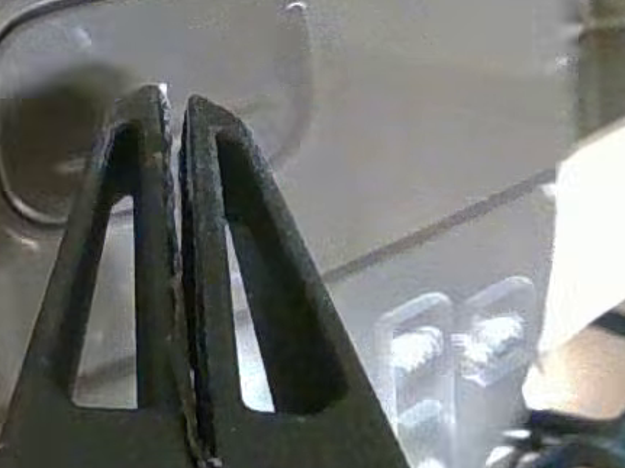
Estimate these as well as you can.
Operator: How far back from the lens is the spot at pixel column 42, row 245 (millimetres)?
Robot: Roughly 150 mm.
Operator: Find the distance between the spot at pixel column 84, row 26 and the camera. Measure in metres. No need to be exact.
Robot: The spot at pixel column 84, row 26 sits about 0.15 m away.
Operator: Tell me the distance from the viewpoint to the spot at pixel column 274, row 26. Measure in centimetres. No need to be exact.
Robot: Approximately 18 cm.
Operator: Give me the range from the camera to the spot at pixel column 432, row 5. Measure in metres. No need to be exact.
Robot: Depth: 0.21 m.
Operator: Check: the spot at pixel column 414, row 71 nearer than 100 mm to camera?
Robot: no
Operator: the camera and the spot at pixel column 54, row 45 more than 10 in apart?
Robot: no
